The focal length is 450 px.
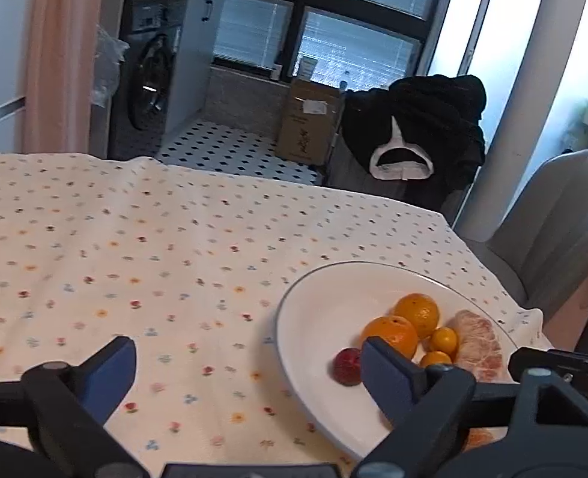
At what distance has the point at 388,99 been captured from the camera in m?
1.203

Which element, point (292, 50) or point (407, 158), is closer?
point (407, 158)

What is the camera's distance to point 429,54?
94.64 inches

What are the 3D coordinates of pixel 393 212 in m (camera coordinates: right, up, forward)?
(0.128, 0.033, 0.562)

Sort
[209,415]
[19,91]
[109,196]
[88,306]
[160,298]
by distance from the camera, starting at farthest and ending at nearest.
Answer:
[19,91] > [109,196] > [160,298] > [88,306] > [209,415]

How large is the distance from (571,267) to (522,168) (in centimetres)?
41.2

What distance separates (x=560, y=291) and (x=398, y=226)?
0.656 m

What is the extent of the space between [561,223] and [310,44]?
204.2 centimetres

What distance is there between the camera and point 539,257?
1088mm

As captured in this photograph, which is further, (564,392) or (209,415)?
(209,415)

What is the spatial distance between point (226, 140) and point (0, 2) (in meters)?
1.822

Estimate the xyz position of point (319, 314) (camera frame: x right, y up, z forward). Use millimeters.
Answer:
(19, -54, 319)

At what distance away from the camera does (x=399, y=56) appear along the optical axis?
8.424 feet

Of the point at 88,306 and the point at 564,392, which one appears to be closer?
the point at 564,392

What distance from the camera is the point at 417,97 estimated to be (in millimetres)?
1185

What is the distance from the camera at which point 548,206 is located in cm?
110.7

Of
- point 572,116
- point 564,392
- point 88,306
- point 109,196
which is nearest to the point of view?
point 564,392

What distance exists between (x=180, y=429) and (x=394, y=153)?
1082 millimetres

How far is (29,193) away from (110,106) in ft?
4.067

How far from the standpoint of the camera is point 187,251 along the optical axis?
0.363m

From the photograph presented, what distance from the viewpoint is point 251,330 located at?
0.320 m

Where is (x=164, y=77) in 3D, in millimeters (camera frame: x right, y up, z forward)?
(-576, 736, 1882)

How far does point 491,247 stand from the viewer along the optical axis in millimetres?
1270
